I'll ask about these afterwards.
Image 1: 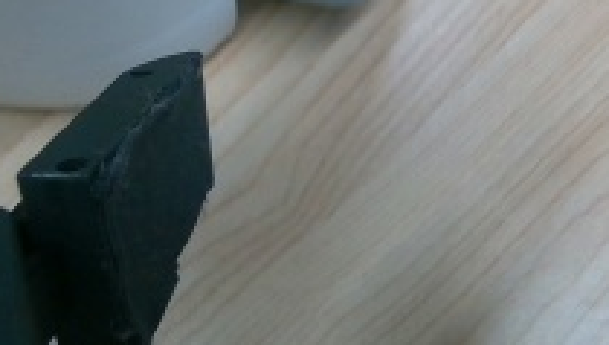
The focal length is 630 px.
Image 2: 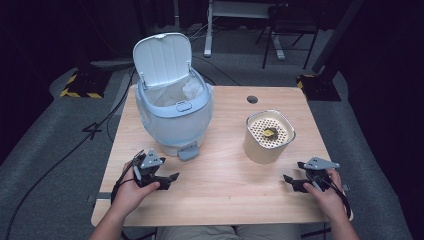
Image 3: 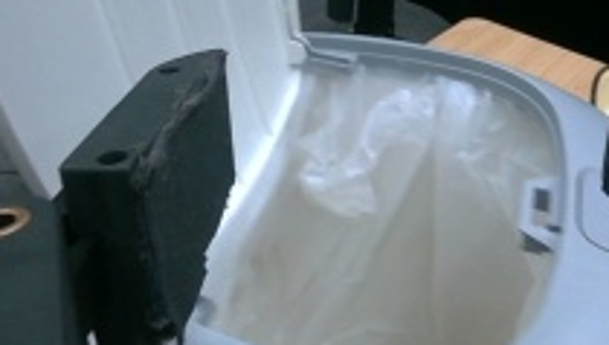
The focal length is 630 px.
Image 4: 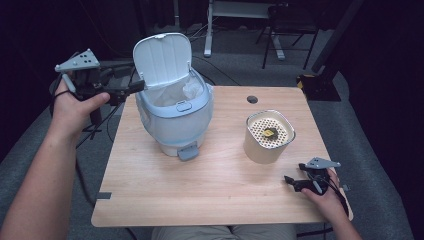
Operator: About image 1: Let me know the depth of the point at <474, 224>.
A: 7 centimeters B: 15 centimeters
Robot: B
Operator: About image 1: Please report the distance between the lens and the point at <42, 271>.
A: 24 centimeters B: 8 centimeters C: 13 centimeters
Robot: B
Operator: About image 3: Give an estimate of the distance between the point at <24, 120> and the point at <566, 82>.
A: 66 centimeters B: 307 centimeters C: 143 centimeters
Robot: A
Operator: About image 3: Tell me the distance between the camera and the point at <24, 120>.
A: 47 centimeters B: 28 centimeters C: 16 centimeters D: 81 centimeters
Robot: C
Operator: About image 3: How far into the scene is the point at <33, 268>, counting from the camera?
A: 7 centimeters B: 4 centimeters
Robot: A
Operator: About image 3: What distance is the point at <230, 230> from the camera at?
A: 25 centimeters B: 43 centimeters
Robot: A
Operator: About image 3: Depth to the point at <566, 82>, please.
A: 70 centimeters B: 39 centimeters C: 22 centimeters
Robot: A
